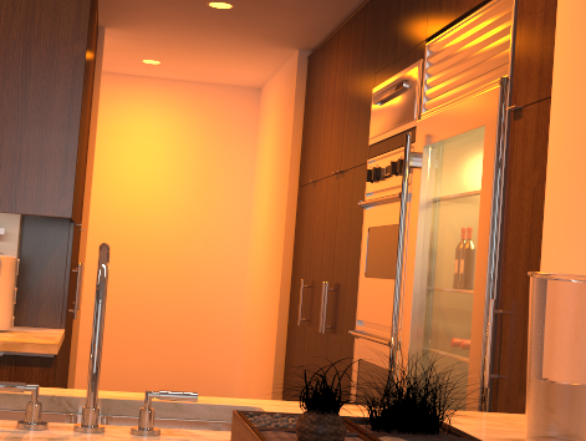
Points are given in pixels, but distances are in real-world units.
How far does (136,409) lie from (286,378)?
4.09m

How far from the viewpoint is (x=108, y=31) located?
6.66 meters

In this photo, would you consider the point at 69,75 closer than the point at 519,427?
No

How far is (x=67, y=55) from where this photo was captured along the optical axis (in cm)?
430

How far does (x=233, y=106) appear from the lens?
8.28 meters

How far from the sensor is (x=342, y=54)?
5711 millimetres

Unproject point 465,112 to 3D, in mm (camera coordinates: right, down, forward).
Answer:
(560, -349, 3569)

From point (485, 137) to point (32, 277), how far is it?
2.19m

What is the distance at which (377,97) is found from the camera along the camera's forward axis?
186 inches

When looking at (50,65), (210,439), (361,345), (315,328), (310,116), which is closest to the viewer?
(210,439)

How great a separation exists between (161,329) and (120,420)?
5.69 metres

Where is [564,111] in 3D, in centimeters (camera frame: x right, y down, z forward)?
(68, -27, 276)

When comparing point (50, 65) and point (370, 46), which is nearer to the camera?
point (50, 65)

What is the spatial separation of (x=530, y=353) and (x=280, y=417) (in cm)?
60

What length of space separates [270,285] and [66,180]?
2918 mm

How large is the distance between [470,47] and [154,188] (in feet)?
15.7

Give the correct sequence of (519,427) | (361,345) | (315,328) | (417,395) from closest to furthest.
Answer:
(417,395) < (519,427) < (361,345) < (315,328)

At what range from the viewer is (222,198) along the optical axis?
27.0ft

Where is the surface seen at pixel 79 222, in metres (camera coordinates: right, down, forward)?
(-1.10, 0.01, 5.67)

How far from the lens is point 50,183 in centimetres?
427

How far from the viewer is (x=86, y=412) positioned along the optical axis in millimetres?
1972

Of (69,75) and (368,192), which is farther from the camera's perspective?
(368,192)

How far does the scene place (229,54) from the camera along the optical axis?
7061mm
